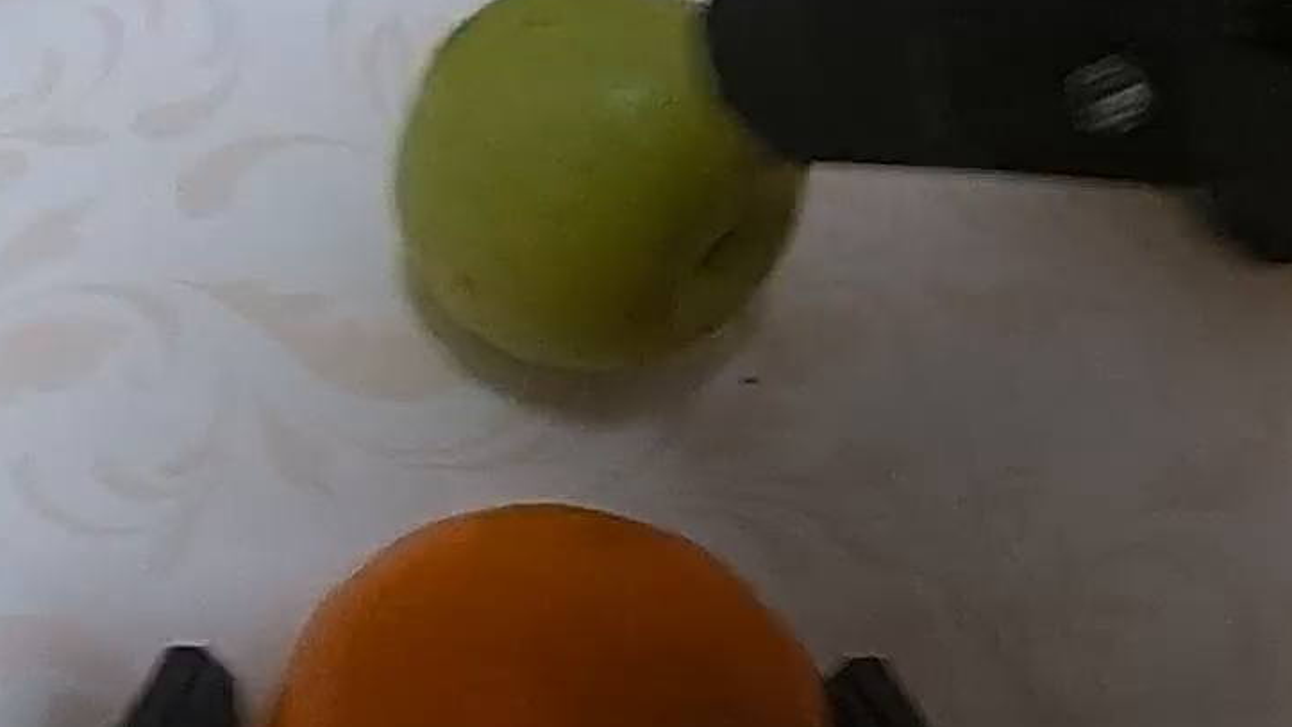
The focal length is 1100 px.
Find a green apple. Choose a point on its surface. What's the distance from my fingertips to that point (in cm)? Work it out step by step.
Where the fingertips would meet: at (526, 676), depth ~ 13.1 cm
Green apple: at (592, 209), depth ~ 12.0 cm
Forward = object depth - fingertip depth = 12.0 - 13.1 = -1.1 cm
Right of the fingertips ~ 0.7 cm
Down from the fingertips ~ -5.5 cm
Straight-line distance = sqrt(forward**2 + right**2 + down**2) = sqrt((-1.1)**2 + 0.7**2 + (-5.5)**2) = 5.7 cm
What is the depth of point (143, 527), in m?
0.132
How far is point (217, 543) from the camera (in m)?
0.133
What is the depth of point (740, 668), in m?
0.097
